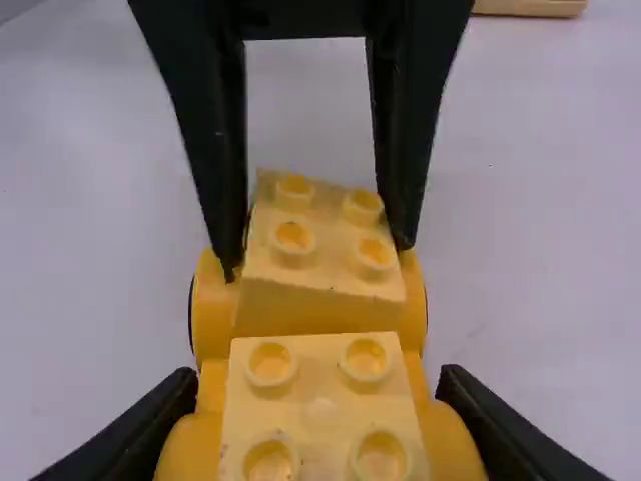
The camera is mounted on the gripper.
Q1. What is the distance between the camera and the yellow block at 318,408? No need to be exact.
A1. 7 cm

